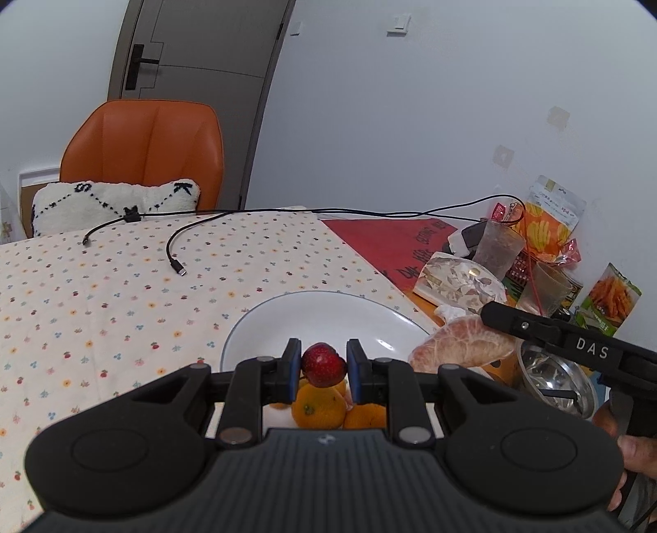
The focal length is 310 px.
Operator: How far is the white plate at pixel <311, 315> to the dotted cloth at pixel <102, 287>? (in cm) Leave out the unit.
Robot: 23.0
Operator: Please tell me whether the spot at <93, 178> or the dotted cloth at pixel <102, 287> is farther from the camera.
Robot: spot at <93, 178>
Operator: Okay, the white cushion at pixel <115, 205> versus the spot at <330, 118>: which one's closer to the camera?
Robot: white cushion at pixel <115, 205>
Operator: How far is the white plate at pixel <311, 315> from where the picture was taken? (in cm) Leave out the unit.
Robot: 28.7
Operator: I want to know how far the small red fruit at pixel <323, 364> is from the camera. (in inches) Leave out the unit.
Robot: 5.2
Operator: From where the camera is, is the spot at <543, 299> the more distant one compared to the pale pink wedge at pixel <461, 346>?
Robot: Yes
